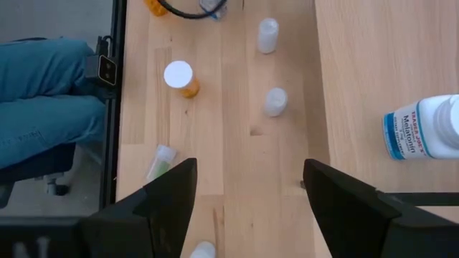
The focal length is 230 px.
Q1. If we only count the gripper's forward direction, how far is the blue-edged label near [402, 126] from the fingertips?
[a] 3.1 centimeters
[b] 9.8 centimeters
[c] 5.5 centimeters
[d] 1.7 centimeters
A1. [b]

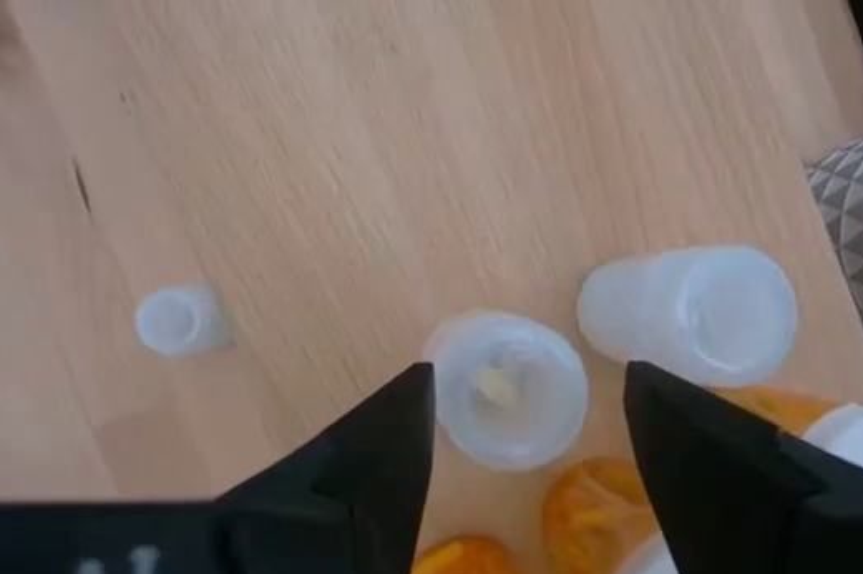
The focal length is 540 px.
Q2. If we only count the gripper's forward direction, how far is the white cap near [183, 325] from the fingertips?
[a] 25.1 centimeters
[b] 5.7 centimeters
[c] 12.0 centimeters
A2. [c]

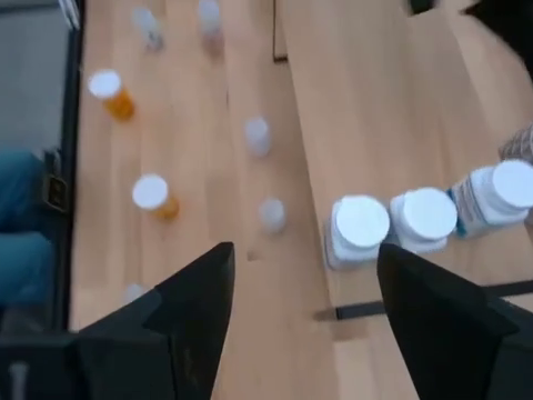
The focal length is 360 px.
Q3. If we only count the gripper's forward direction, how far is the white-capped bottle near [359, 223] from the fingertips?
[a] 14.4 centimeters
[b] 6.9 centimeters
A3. [a]

